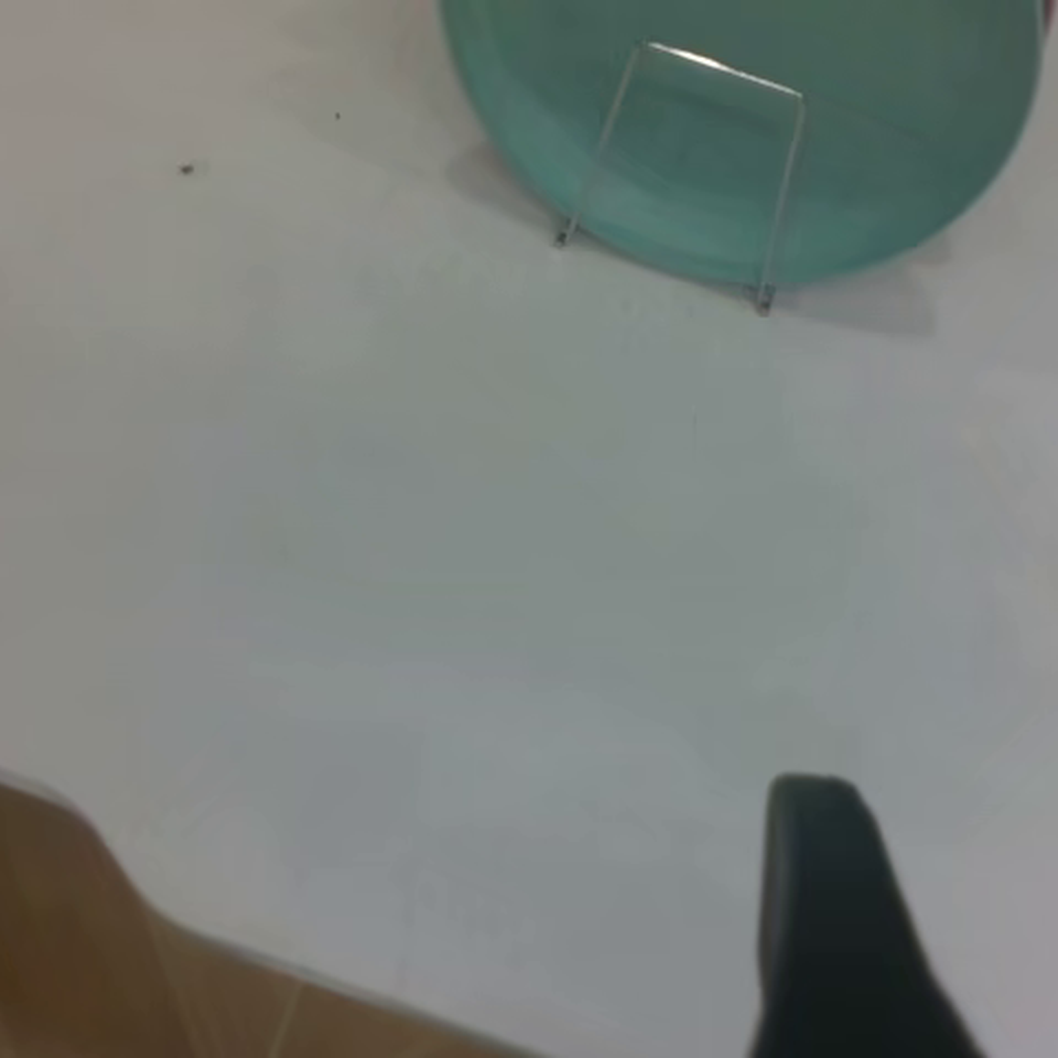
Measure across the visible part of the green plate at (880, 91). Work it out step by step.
Actual size ≈ 18.6 cm
Edges: (501, 156), (1010, 156)
Apparent size = 1010 - 501 = 509 px
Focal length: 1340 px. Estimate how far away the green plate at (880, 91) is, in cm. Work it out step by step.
Depth = focal length · actual size / apparent size = 1340 · 18.6 / 509 = 49.0 cm
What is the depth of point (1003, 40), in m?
0.466
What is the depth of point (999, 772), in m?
0.453
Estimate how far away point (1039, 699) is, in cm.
46.6
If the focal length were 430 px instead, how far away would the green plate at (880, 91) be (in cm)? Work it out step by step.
Depth = focal length · actual size / apparent size = 430 · 18.6 / 509 = 15.7 cm
